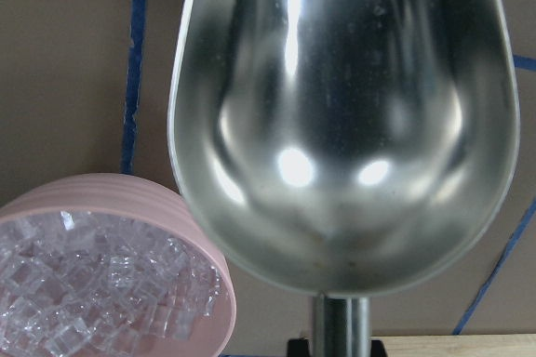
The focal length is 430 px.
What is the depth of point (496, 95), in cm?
15.4
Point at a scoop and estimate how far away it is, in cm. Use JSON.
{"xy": [344, 120], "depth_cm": 14.0}
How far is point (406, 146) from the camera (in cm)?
13.9
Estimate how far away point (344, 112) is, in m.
0.14
